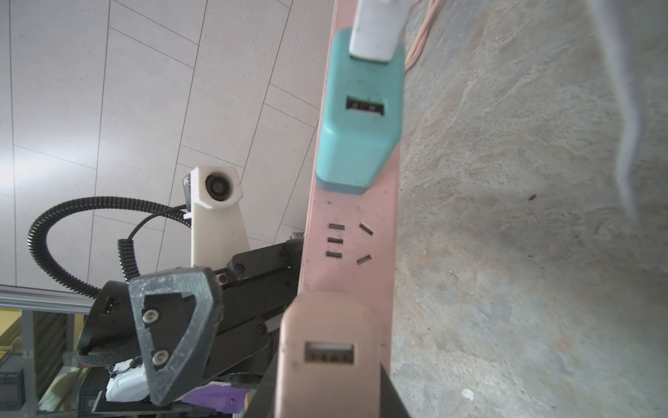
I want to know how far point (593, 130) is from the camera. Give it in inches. Around 5.9 in.
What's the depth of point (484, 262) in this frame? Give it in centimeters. 19.0 cm or so.
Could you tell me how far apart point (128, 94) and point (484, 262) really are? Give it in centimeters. Straight line: 60.2 cm.
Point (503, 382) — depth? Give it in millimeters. Somewhere near 162 mm.
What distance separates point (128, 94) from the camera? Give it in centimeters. It's roughly 43.2 cm from the lens.
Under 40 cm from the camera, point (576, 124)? Yes.
